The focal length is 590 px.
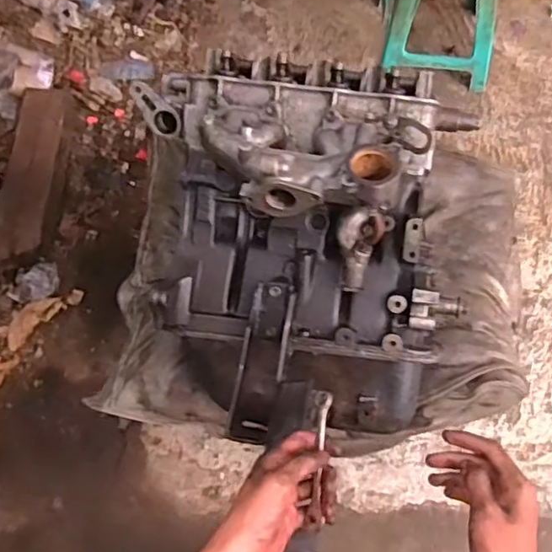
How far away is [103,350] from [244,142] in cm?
95.8

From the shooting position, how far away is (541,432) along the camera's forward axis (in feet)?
4.36

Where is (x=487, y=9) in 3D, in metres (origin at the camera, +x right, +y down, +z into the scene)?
(0.520, -0.656, 1.379)

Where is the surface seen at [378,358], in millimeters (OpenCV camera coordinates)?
(129, 102, 723)

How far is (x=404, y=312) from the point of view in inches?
28.22

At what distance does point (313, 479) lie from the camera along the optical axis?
1.769 ft

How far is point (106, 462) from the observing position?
142.6 centimetres

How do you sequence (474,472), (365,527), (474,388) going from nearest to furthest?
(474,472) → (474,388) → (365,527)

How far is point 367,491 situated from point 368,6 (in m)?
1.36

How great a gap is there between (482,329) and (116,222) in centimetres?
102.4

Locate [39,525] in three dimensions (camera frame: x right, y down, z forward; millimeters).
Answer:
(-501, 541, 1397)

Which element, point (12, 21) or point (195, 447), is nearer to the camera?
point (195, 447)

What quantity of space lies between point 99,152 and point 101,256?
11.10 inches

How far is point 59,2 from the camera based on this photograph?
66.12 inches

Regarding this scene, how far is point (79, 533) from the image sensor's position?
4.573 ft

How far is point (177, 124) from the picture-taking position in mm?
788

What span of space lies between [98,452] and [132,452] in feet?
0.26

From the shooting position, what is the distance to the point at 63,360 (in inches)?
58.51

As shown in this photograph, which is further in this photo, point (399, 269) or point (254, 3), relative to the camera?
point (254, 3)

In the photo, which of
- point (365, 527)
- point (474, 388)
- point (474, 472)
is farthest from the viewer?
point (365, 527)

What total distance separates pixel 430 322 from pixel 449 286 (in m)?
0.22

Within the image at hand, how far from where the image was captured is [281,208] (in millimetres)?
672

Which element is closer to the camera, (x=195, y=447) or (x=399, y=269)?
(x=399, y=269)
